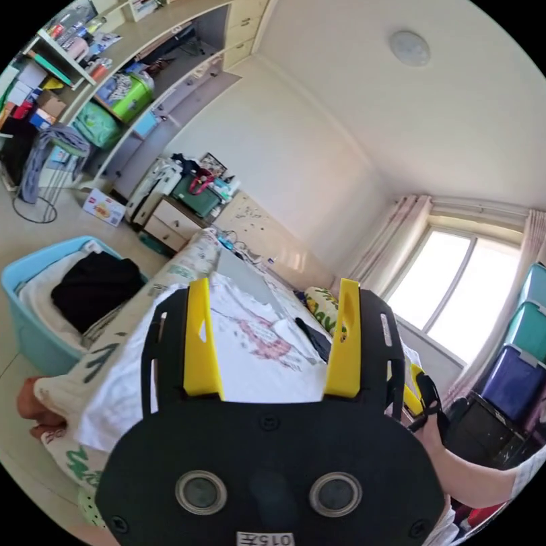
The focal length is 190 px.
<question>Of point <294, 190> and point <315, 269>, which one is farther from the camera?
A) point <294, 190>
B) point <315, 269></question>
<answer>B</answer>
<question>Of point <126, 209> and point <359, 184>, which one is farther from the camera?
A) point <126, 209>
B) point <359, 184></question>
<answer>B</answer>
<question>Of point <407, 255> and point <222, 359>, which one is farther from the camera?
A) point <222, 359>
B) point <407, 255></question>
<answer>B</answer>
<question>what is distance of point <340, 250> to the camera
A) 3.2 m
B) 4.7 m</question>
<answer>A</answer>
